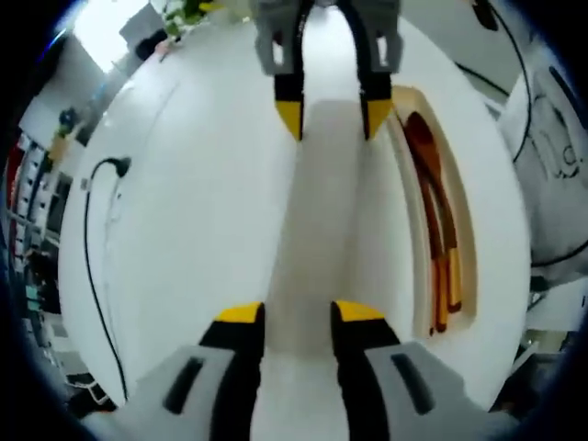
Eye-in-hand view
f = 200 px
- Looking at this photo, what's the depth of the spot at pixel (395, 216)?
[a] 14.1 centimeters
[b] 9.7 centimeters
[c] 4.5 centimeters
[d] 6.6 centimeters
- a
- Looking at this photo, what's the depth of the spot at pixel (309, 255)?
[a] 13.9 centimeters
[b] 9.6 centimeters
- a
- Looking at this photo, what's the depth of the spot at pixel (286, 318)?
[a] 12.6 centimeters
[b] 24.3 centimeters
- a
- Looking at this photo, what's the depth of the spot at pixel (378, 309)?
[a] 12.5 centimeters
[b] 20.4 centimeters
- a
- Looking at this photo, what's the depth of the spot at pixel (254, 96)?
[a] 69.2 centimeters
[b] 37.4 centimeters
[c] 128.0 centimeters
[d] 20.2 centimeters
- d
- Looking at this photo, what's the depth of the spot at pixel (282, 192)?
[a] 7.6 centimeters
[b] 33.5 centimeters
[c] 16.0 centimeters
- c
